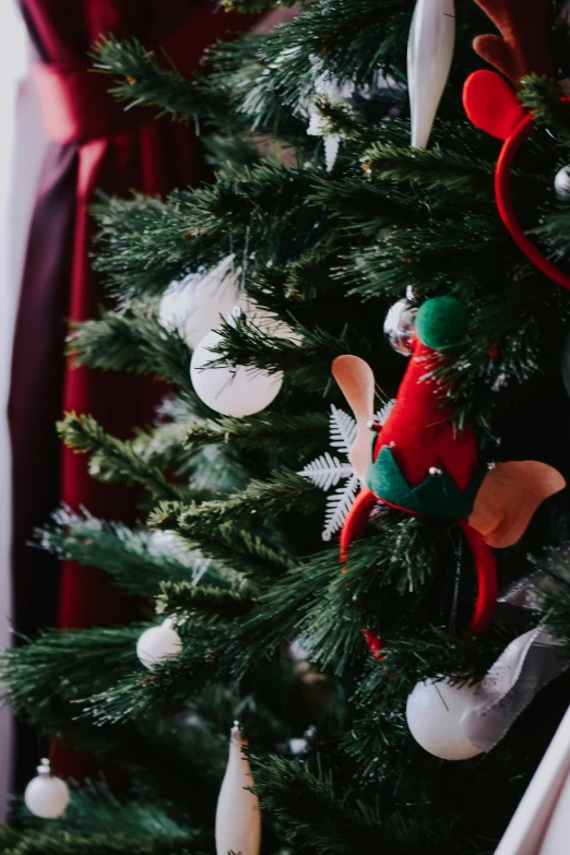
What is the distance between the camera and the matte white bauble at pixel <200, 301>, in inches? Roughly is fine.
=> 42 inches
What size is the felt elf ornament at pixel <437, 458> along its longest edge, in inches? Roughly is fine.
=> 9 inches
Quick check: width of the felt elf ornament at pixel <437, 458>, in inches? Roughly is fine.
=> 6 inches
How long is the white snowflake ornament at pixel <339, 470> at its longest point, in inches? Roughly is fine.
=> 4 inches
